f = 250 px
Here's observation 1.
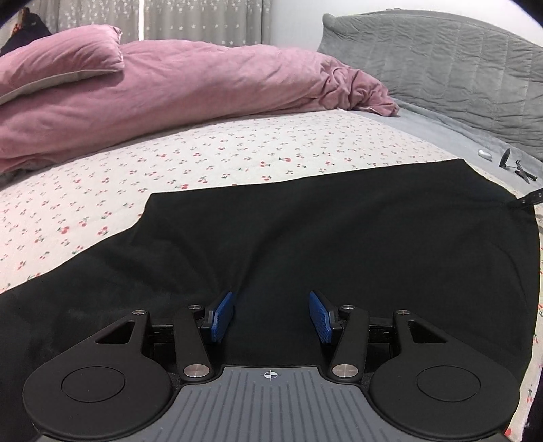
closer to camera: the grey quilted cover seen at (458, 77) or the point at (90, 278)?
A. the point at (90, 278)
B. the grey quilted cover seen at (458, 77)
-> A.
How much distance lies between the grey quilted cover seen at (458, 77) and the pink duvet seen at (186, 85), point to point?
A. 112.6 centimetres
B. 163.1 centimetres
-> A.
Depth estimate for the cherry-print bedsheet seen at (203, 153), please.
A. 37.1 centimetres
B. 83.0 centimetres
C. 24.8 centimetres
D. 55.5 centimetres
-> A.
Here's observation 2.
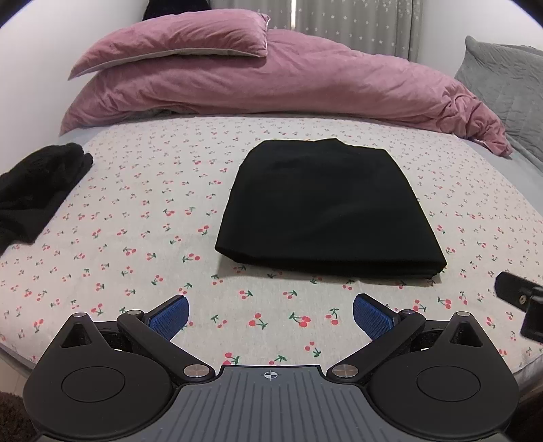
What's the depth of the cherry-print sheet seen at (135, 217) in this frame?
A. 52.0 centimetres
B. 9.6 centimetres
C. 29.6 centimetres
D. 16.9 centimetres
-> C.
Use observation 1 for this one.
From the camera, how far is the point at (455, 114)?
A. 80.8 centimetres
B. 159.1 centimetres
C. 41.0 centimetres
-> A.
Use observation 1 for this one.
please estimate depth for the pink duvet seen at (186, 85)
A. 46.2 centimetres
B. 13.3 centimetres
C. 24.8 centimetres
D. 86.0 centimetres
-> A.
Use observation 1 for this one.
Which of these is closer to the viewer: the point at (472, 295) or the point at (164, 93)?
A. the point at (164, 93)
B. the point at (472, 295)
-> B.
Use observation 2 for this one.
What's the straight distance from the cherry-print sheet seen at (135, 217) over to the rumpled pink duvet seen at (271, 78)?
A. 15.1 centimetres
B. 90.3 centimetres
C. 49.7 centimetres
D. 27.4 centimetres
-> C.
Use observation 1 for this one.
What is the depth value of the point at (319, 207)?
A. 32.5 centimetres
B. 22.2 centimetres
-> B.
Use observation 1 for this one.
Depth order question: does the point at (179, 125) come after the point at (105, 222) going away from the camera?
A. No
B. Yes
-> B.
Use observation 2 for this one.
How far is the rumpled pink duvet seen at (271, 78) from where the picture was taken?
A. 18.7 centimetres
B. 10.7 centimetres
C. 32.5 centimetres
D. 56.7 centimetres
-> D.
